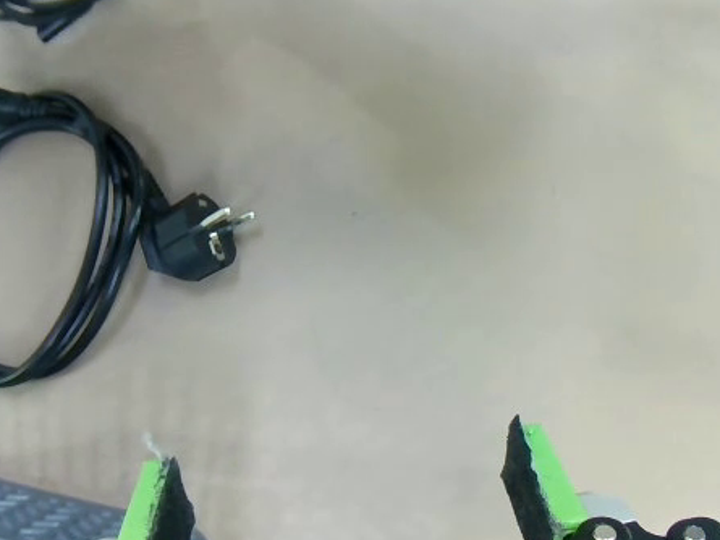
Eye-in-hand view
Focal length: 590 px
[request] Guess how far pixel (26, 405) is from the lens. Report lengths in cm. Answer in a sentence.
[reply] Seen from the camera, pixel (26, 405) lies at a depth of 28.3 cm.
[request] Give a pixel on the two-pin plug, and its distance along the optical axis in cm. If it isn't there, say "not visible".
[reply] (199, 238), 25.4 cm
[request] i need the depth for pixel (448, 8)
Report lengths in cm. Answer in a sentence.
[reply] The distance from the camera to pixel (448, 8) is 28.4 cm.
